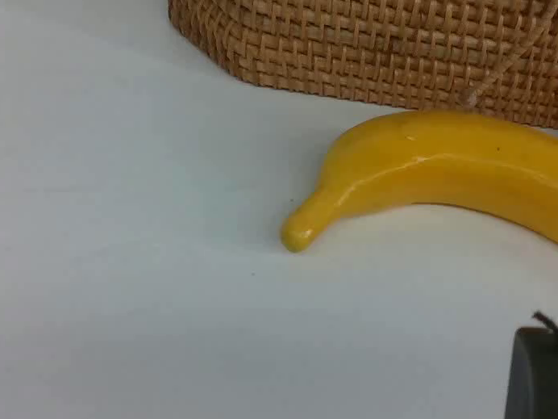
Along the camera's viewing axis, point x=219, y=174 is 28.8 centimetres out.
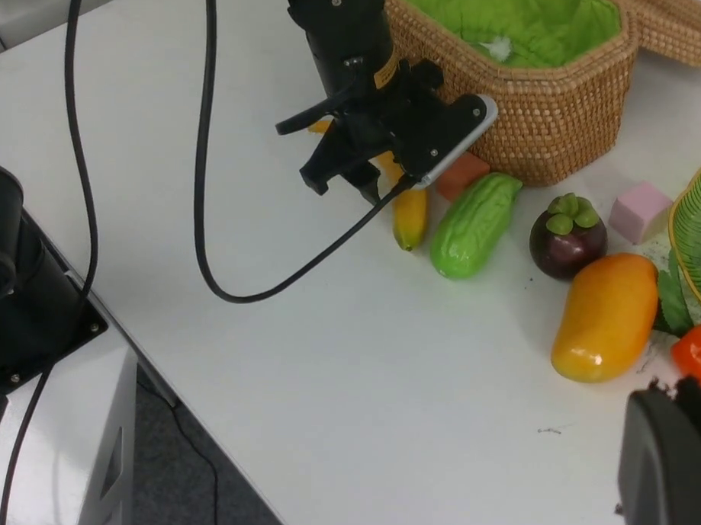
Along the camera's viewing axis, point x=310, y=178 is 54.9 centimetres out.
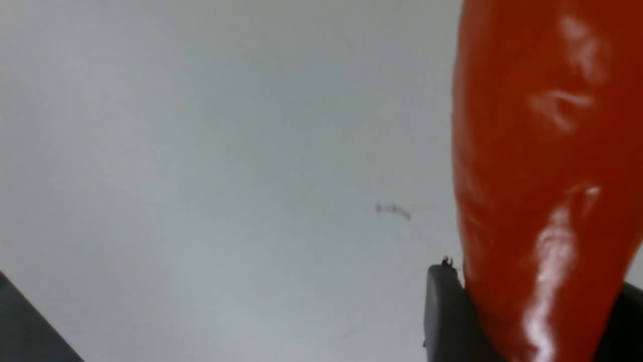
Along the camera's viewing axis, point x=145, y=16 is 18.9 centimetres out.
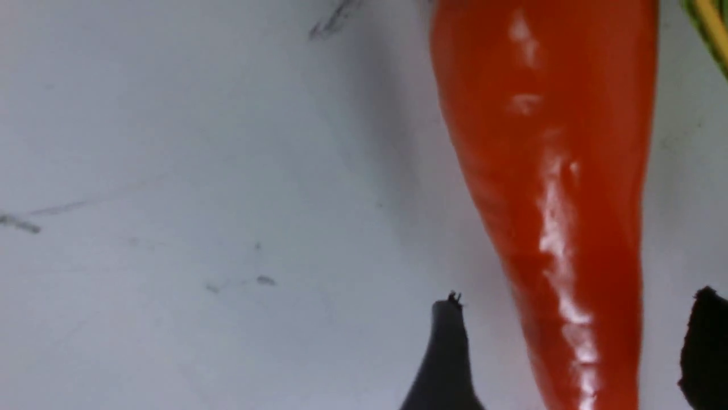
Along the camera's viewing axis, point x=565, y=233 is 10.6 centimetres out.
